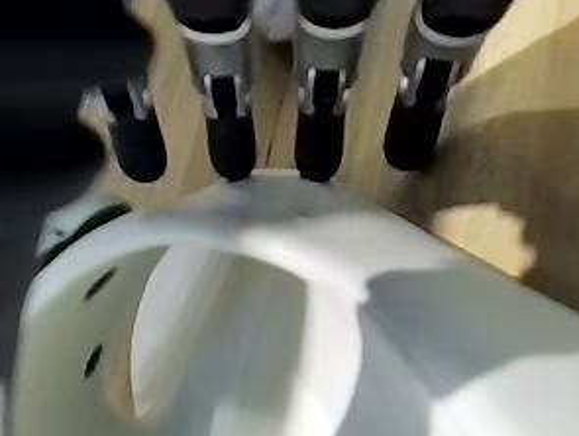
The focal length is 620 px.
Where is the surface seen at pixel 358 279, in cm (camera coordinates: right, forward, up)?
(1.2, 10.3, -1.0)

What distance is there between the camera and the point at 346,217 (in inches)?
4.84

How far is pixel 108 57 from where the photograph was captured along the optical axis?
58mm

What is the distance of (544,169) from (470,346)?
60mm

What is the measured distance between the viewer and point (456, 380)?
0.09 m

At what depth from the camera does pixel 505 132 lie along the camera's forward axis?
14.9cm

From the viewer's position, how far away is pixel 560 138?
13.4cm

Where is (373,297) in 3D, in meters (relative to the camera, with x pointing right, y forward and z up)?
(0.014, 0.100, -0.013)

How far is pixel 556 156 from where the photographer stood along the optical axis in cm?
13.3

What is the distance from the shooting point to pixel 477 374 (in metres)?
0.09

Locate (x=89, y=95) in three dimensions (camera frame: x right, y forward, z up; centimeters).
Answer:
(-1.9, 6.1, 1.2)

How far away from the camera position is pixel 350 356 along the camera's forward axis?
0.13 meters

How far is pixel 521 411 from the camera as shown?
0.08m

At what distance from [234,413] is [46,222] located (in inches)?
4.27

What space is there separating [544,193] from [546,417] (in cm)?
6.3

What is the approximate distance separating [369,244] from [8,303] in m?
0.07
